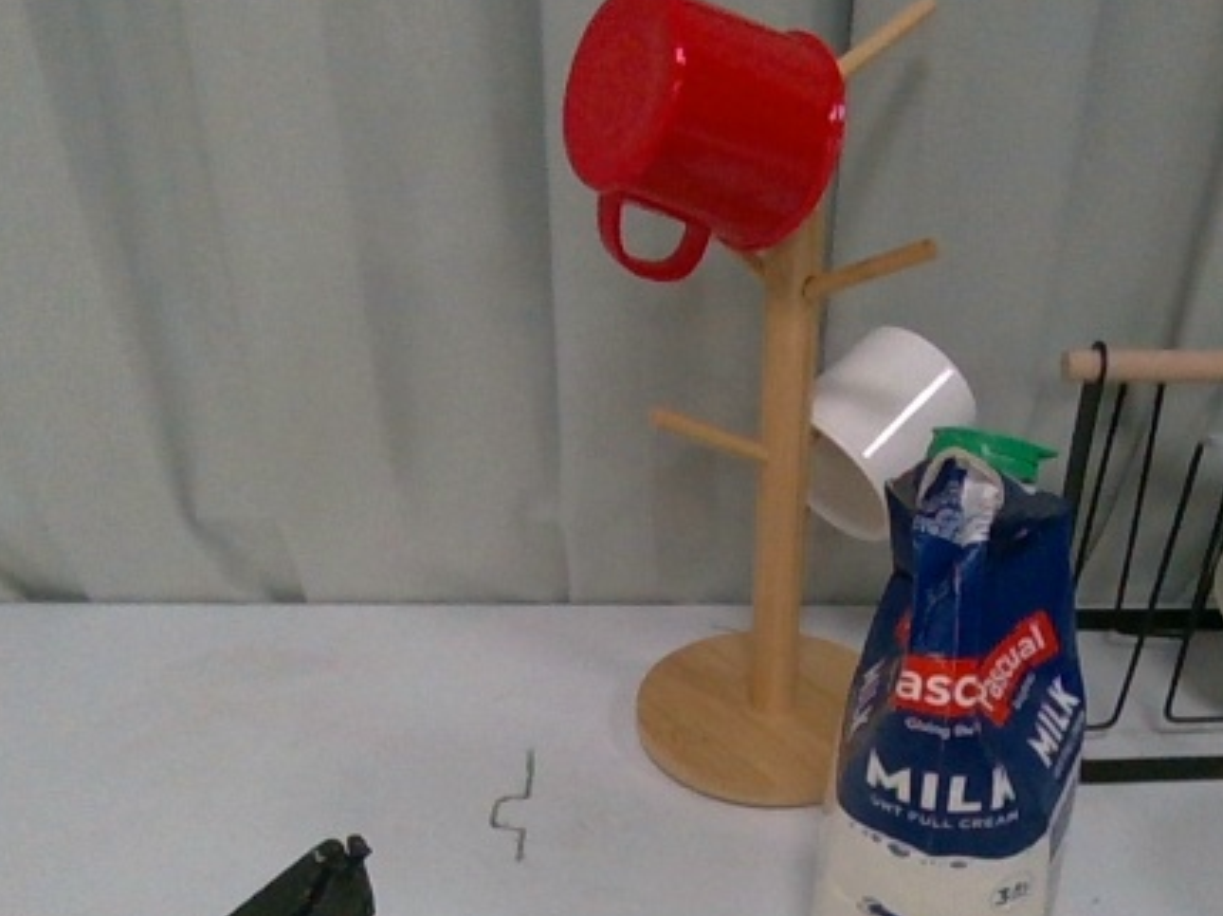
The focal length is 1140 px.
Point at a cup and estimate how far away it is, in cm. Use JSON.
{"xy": [703, 118], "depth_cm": 34.9}
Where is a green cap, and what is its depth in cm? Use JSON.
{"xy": [1002, 450], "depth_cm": 30.2}
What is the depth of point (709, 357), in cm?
52.3
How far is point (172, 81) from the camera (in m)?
0.458
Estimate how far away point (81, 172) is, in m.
0.467
